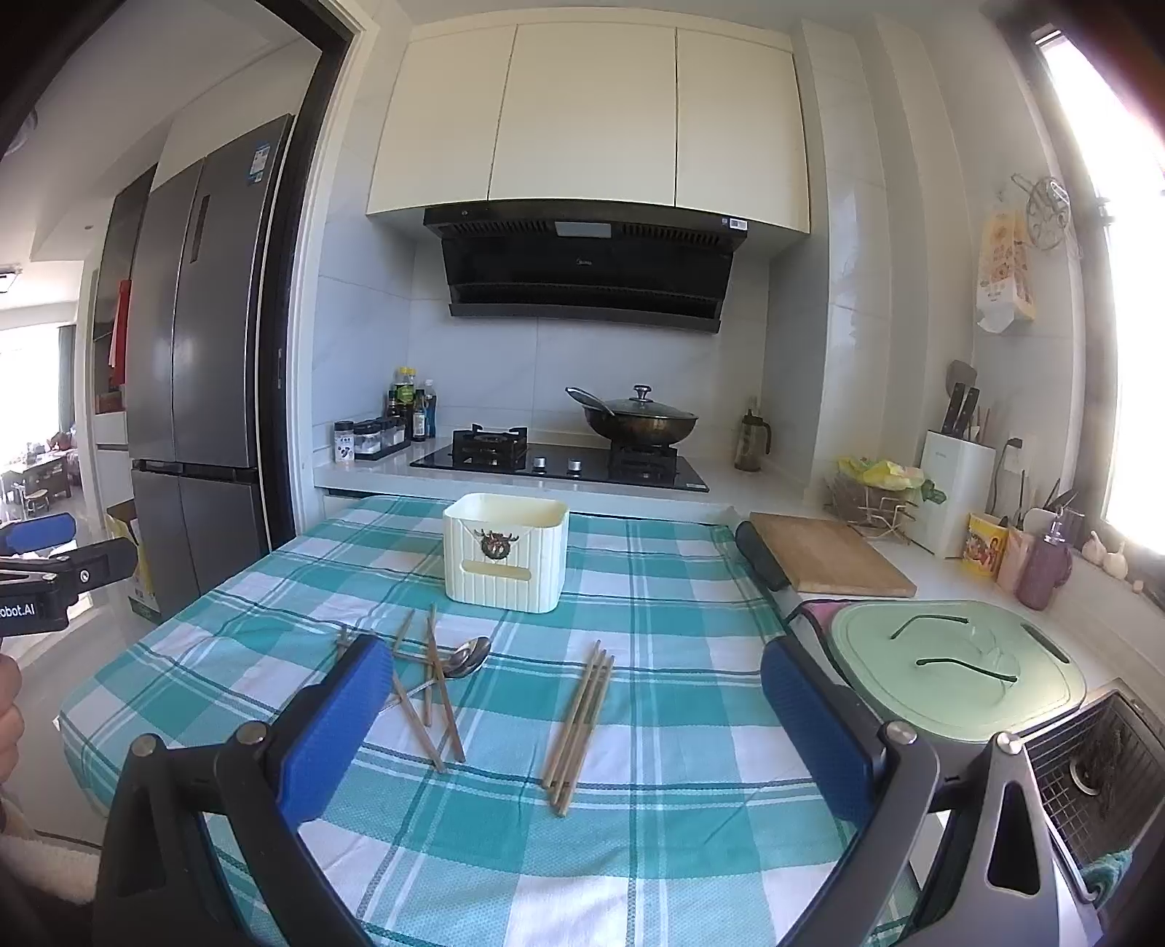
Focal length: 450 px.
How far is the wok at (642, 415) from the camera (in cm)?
119.9
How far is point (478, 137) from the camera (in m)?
0.916
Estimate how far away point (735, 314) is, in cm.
135.1
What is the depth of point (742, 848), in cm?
25.0
